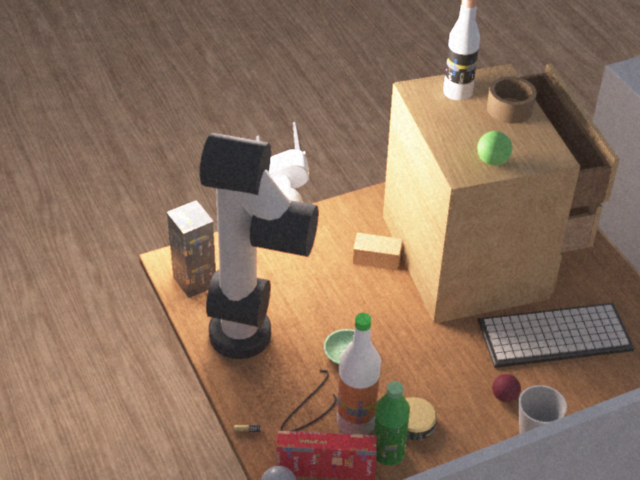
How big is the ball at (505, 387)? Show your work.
Actual span ~ 5.4 cm
Edges: (496, 378), (516, 398)
Apparent span = sqrt((516 - 496)**2 + (398 - 378)**2) = 28 px
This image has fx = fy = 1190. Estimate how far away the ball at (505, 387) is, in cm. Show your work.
Depth = focal length * actual span / apparent span = 1190 * 5.4 / 28 = 229.5 cm
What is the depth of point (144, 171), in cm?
423.6
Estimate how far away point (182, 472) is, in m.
3.327
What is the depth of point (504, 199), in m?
2.320
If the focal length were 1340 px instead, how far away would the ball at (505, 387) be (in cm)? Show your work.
Depth = focal length * actual span / apparent span = 1340 * 5.4 / 28 = 258.4 cm
